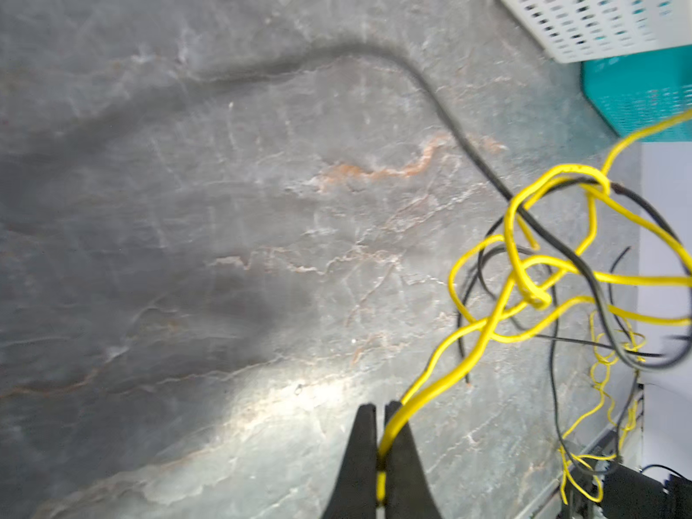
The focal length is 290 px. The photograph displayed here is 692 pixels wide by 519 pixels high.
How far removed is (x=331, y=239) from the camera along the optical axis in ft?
0.471

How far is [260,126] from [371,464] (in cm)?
11.9

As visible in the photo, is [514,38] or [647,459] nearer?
[514,38]

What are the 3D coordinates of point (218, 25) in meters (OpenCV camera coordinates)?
(-0.048, -0.083, 0.115)

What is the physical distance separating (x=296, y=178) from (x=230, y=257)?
43mm

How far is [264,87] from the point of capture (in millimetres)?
125

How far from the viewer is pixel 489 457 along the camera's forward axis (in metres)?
0.223

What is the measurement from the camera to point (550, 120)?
10.71 inches

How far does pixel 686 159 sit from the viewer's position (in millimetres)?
477

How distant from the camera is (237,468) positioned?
0.403ft

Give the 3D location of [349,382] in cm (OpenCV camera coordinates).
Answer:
(0.3, 5.9, 15.1)

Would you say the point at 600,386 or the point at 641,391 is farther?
the point at 641,391

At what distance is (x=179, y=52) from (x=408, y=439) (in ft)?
0.458

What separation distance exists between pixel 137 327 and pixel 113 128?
6.0cm

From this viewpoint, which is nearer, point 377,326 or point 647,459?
point 377,326

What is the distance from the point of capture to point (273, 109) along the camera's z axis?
127 mm

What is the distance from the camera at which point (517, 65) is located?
0.235 m
